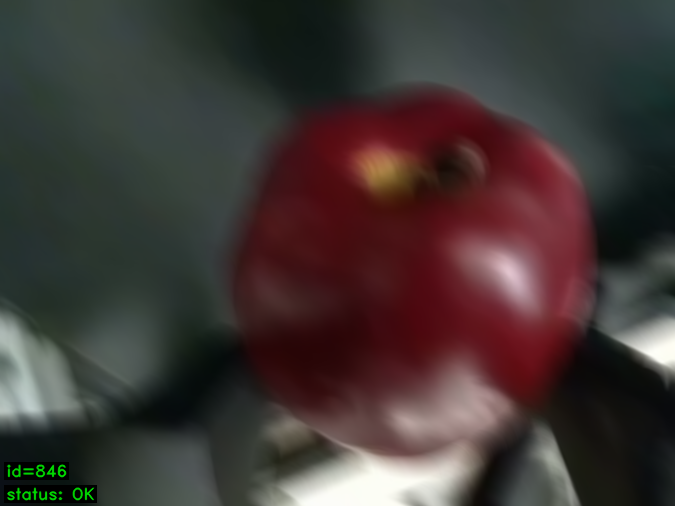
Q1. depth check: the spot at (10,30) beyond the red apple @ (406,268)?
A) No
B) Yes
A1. B)

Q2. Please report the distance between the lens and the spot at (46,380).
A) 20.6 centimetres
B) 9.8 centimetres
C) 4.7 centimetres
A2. A)

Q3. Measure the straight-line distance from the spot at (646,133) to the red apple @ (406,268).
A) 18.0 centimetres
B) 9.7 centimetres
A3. A)

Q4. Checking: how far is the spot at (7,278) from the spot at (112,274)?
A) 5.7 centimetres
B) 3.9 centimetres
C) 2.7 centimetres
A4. B)

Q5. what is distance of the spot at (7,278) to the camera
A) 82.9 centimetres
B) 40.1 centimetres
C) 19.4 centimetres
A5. C)

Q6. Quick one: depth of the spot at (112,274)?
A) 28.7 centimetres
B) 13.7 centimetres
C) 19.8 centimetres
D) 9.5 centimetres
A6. C)

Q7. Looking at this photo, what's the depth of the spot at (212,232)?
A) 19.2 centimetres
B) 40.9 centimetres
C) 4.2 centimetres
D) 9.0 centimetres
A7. A)

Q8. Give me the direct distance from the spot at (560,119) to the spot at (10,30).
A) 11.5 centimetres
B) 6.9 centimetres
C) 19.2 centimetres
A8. C)

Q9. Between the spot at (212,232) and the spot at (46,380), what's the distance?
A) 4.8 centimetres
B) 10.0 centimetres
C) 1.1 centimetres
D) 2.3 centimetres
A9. B)

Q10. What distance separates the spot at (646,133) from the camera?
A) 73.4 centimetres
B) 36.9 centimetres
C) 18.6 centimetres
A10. C)

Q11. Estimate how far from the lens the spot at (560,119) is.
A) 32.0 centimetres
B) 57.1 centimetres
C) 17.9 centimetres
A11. C)

